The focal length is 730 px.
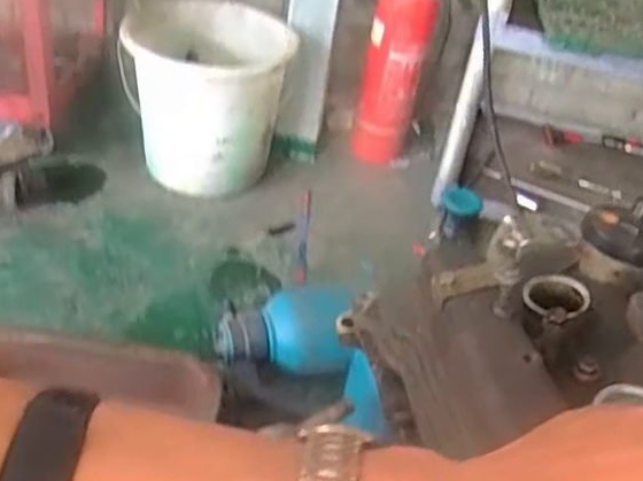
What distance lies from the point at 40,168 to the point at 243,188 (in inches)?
15.97

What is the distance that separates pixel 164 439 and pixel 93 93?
1288mm

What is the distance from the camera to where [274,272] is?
1.327 m

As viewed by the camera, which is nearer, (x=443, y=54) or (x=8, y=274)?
(x=8, y=274)

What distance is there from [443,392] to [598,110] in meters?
1.566

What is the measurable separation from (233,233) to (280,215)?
0.099m

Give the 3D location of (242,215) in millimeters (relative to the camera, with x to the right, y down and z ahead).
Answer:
(-153, -49, 1413)

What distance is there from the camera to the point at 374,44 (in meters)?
1.506

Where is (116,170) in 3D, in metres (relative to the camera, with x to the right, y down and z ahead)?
(-0.422, -0.144, 1.493)

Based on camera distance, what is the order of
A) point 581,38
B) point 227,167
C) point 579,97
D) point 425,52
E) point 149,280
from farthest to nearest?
point 579,97 → point 425,52 → point 227,167 → point 149,280 → point 581,38

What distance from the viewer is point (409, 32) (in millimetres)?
1500

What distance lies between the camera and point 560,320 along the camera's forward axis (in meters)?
0.382

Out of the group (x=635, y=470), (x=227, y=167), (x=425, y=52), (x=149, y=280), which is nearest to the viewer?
(x=635, y=470)

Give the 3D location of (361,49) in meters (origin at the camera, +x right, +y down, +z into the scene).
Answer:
(0.096, -0.462, 1.755)

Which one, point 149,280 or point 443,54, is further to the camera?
point 443,54

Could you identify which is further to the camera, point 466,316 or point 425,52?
point 425,52

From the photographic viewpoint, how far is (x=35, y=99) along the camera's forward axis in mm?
1407

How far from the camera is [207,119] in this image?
1290 millimetres

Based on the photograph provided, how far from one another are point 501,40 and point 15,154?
0.885 m

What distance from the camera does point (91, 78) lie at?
4.648 feet

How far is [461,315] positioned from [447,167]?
981 mm

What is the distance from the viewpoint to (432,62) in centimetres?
167.2

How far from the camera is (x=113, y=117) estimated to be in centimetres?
144.8
